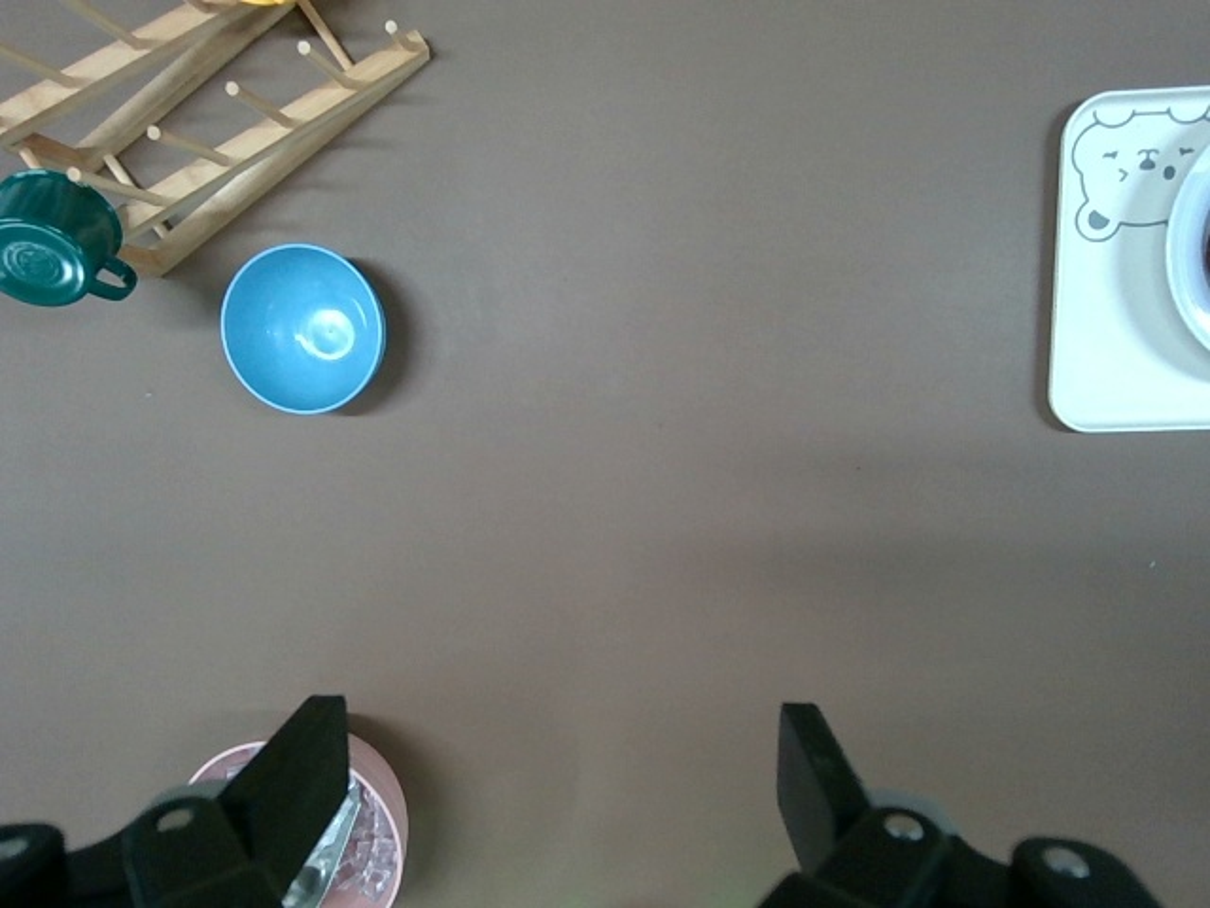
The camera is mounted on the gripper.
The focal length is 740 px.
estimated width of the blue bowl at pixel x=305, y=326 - 13.3 centimeters
